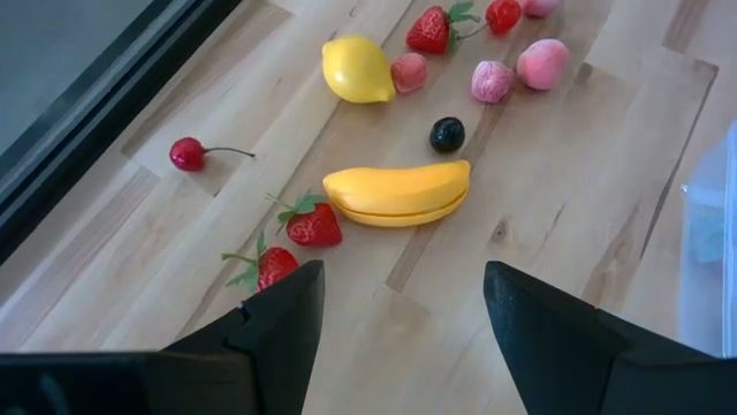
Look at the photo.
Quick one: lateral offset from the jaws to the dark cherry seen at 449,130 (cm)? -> Right: 4.1 centimetres
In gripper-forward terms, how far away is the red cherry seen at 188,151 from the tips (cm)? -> 15.4 centimetres
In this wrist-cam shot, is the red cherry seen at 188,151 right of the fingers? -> No
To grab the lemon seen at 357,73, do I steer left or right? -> Left
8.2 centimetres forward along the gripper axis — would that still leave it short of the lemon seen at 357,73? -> Yes
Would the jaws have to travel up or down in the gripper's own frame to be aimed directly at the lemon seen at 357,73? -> Up
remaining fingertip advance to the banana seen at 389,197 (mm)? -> 116 millimetres
